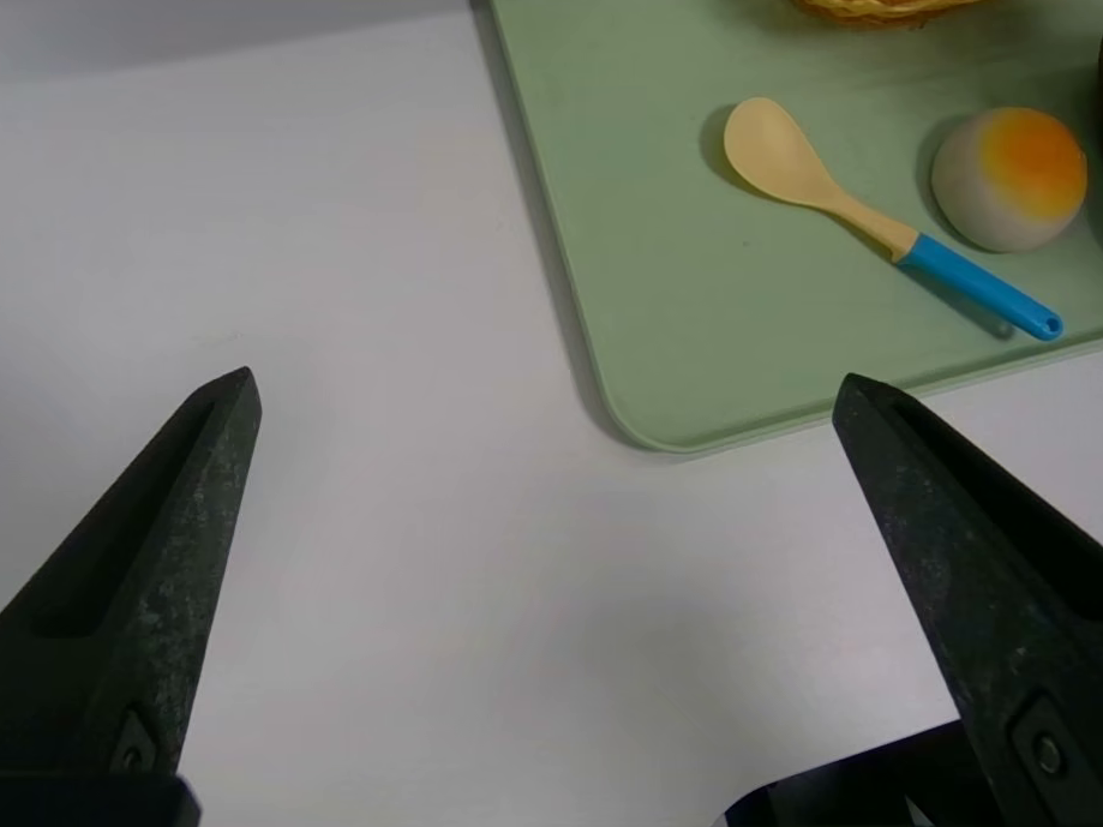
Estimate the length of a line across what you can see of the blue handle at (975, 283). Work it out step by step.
Actual span ~ 7.7 cm
Endpoints: (911, 250), (1062, 329)
Apparent span = sqrt((1062 - 911)**2 + (329 - 250)**2) = 170 px
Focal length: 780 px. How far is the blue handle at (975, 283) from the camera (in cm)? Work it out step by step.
Distance from the camera = focal length * actual span / apparent span = 780 * 7.7 / 170 = 35.3 cm
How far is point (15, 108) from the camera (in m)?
0.333
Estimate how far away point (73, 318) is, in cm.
32.1
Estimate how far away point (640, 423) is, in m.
0.335
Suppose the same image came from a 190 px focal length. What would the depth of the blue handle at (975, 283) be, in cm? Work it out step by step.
Distance from the camera = focal length * actual span / apparent span = 190 * 7.7 / 170 = 8.6 cm
